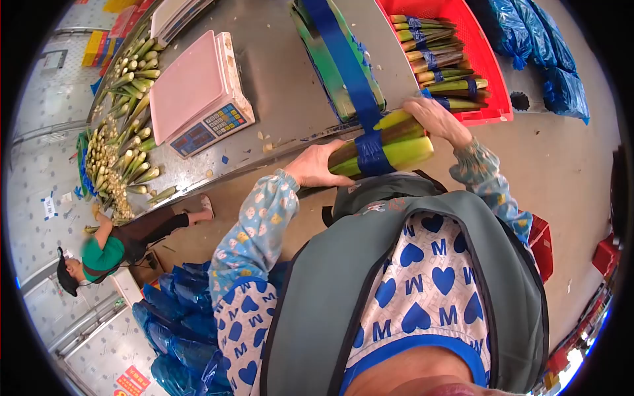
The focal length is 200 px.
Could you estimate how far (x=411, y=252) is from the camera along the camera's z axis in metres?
0.185

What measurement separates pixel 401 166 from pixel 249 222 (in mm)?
273

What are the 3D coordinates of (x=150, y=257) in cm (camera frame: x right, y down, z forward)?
(-236.6, 87.6, 203.3)

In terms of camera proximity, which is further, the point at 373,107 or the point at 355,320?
the point at 373,107

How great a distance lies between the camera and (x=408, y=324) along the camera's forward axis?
0.128 metres

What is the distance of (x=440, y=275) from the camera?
0.150m

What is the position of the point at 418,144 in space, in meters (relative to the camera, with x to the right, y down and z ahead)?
(0.155, -0.078, 0.275)

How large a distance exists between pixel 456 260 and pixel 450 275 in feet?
0.056

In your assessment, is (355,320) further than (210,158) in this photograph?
No

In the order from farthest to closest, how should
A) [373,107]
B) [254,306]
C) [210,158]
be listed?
[210,158] → [373,107] → [254,306]

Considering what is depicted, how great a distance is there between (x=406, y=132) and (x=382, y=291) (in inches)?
9.89

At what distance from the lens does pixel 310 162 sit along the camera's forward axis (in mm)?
358

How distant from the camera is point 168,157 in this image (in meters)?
0.642

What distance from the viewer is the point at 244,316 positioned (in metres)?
0.213

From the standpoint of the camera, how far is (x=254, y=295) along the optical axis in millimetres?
252

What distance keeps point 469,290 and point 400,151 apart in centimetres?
22.8

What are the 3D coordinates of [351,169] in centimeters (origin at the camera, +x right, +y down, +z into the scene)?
(6.2, -4.7, 35.9)

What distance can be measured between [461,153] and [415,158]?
0.273 feet

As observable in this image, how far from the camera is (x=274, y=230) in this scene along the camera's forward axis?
1.114ft

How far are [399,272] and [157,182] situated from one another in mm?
941

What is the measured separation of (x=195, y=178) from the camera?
2.052ft

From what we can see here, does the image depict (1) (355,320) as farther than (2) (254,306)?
No

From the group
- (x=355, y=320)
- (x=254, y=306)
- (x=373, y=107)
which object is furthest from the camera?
(x=373, y=107)
